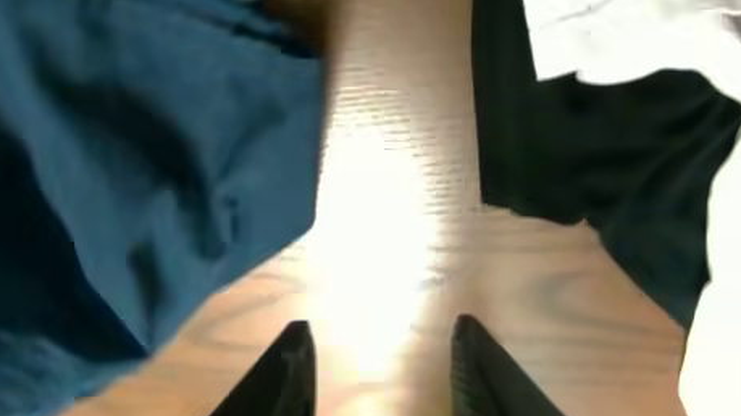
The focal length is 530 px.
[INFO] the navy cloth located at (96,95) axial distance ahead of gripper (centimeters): 20.0
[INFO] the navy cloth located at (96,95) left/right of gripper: left
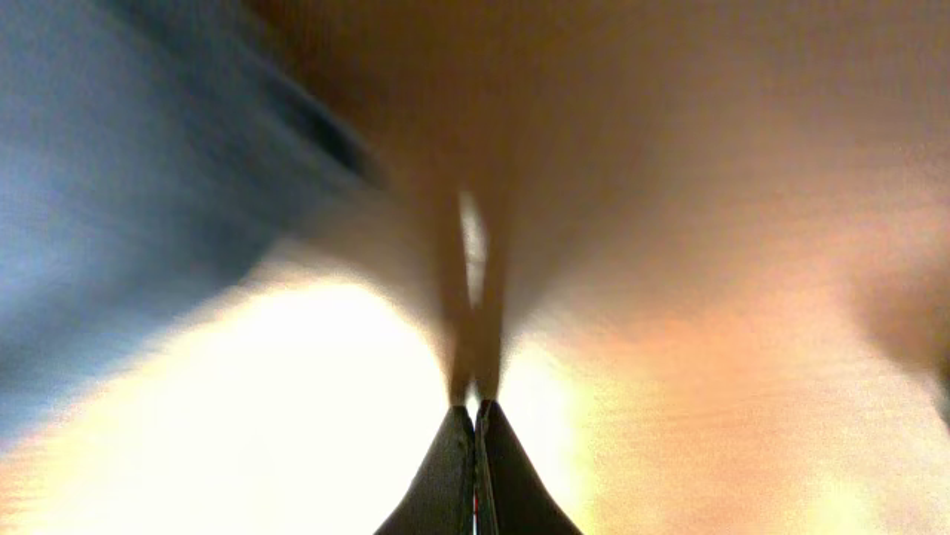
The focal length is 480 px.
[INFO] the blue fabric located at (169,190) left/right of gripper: left
